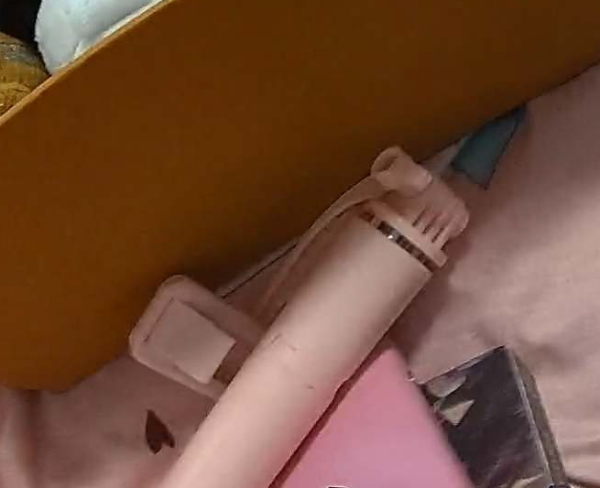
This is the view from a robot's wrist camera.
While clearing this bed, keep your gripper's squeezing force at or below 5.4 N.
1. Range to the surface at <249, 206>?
About 17.7 centimeters from the camera.
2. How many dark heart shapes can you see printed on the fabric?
One
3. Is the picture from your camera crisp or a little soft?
A little soft
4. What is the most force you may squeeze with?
5.4 N
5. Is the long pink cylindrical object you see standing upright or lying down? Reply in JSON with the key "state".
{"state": "lying down"}
